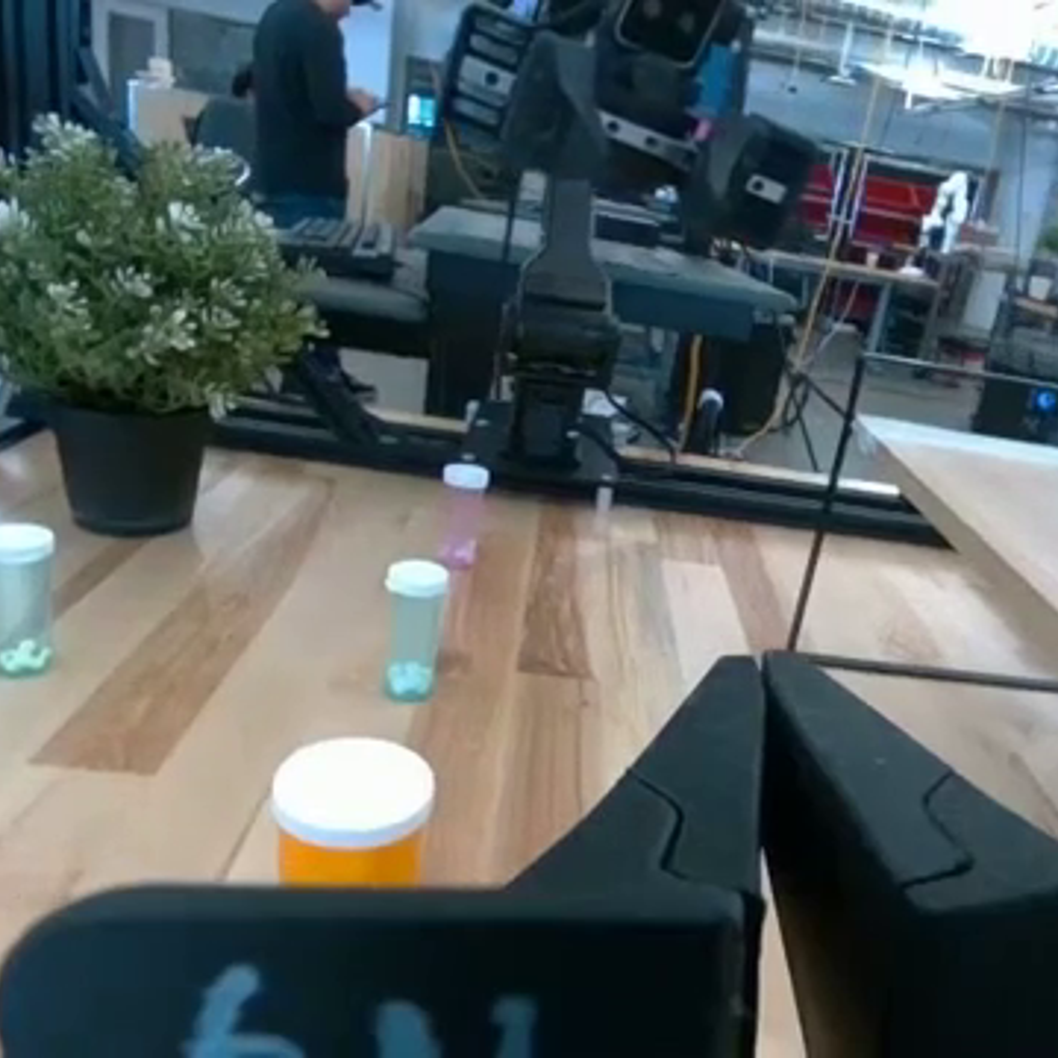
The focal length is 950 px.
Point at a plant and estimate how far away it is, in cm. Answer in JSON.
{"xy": [116, 280], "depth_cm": 47.1}
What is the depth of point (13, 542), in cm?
38.9
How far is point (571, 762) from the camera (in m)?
0.42
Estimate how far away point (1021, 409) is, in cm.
426.8
